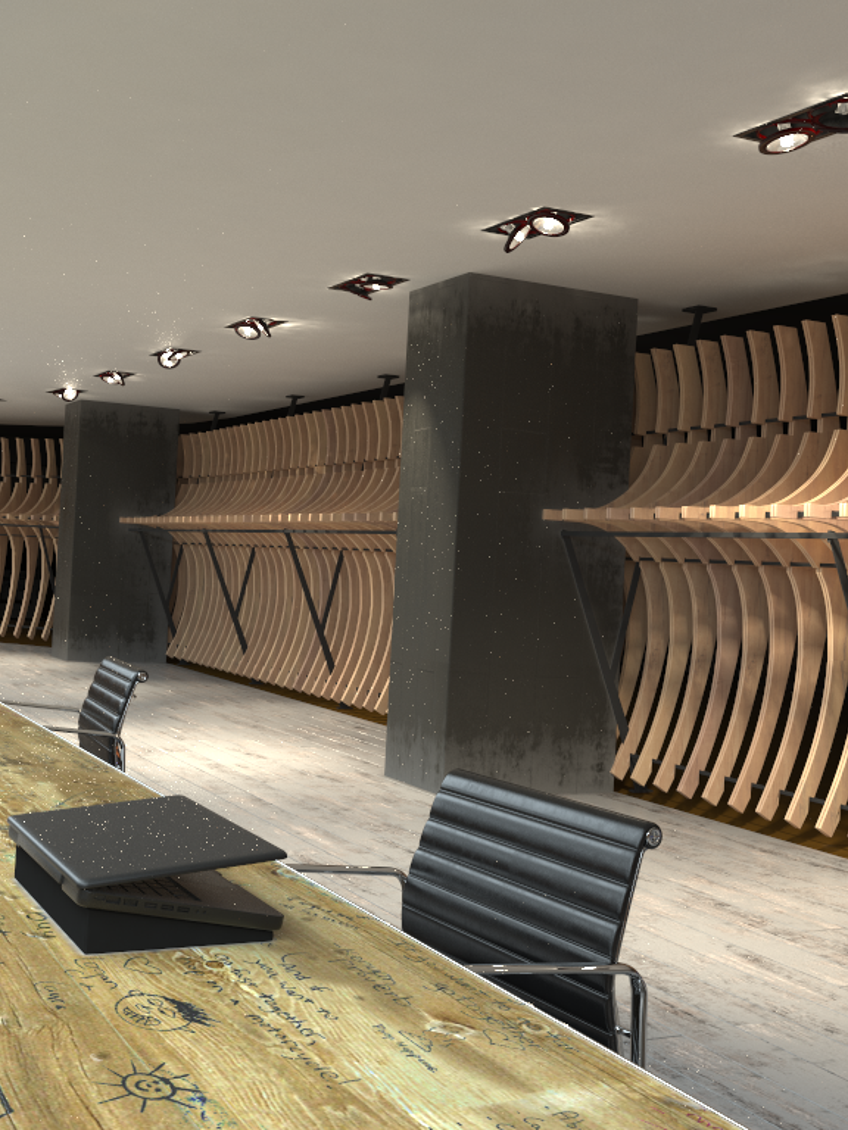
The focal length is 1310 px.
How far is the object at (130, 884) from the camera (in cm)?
168.0
